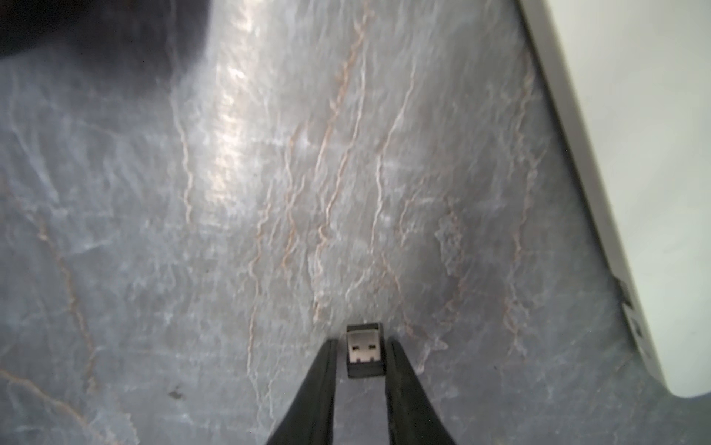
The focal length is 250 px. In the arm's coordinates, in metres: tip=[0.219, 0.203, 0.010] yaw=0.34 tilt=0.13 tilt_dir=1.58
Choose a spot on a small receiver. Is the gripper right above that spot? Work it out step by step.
Small receiver: pixel (364, 349)
Spot straight below the gripper: (359, 358)
Offset right in the image: about 0.001 m
Offset up in the image: about 0.007 m
Image right, in the arm's axes = (cos(yaw), sin(yaw)) = (cos(0.34), sin(0.34)) = (0.943, 0.333)
Image up, in the arm's axes = (-sin(yaw), cos(yaw)) = (-0.333, 0.943)
Move = offset right * image right + offset up * image up = 0.001 * (0.943, 0.333) + 0.007 * (-0.333, 0.943) = (-0.001, 0.007) m
Target = tip + move = (0.219, 0.203) + (-0.001, 0.007) = (0.218, 0.210) m
Distance to move = sqrt((-0.001)^2 + 0.007^2) = 0.007 m
Lined up (within 0.02 m)? 0.007 < 0.02, so yes
